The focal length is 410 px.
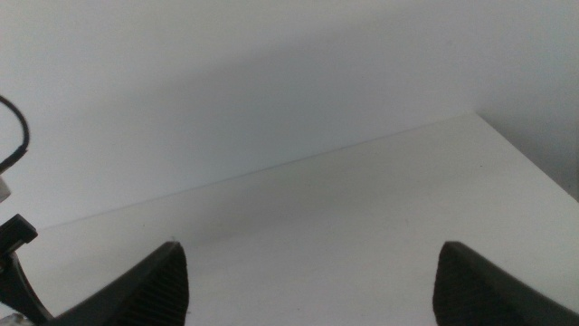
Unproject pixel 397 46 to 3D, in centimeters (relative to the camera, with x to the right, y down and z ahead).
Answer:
(15.8, -16.4, 56.7)

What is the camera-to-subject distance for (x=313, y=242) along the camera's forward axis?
1.500 feet

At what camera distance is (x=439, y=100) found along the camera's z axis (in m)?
0.604

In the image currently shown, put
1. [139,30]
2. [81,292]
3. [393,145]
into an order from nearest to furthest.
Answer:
[81,292] < [139,30] < [393,145]

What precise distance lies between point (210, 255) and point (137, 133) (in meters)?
0.255

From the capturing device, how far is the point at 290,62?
0.581 meters

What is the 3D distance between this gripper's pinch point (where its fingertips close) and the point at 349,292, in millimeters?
276

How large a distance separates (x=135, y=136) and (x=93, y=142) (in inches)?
2.70

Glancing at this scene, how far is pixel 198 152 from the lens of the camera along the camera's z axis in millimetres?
655

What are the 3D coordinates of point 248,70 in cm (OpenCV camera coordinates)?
(-5.0, -13.6, 58.6)

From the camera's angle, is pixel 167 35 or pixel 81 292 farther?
pixel 167 35

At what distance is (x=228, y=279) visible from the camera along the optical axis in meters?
0.447

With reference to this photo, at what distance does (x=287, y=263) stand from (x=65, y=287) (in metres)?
0.309

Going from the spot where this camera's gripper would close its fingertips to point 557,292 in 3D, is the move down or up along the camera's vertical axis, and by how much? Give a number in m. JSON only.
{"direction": "down", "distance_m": 0.064}

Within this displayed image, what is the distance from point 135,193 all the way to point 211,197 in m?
0.146

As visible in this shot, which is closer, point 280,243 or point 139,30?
point 280,243

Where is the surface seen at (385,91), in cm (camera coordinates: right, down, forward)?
(15.0, -10.7, 59.9)

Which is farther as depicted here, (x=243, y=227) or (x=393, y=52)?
(x=393, y=52)

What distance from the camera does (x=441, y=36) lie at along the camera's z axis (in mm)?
560

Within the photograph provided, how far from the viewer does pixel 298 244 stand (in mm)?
463

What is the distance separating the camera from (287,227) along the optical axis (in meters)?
0.499

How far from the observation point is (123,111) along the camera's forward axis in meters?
0.623

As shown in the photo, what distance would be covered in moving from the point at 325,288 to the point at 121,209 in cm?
45.2

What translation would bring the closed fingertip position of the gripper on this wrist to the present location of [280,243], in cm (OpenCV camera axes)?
(-1.0, 5.9, 35.6)

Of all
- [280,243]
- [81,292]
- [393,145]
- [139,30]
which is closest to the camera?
[280,243]

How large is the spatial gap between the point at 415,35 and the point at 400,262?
325 millimetres

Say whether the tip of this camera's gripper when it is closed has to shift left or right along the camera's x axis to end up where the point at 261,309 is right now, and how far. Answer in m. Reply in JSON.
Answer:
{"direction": "left", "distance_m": 0.029}
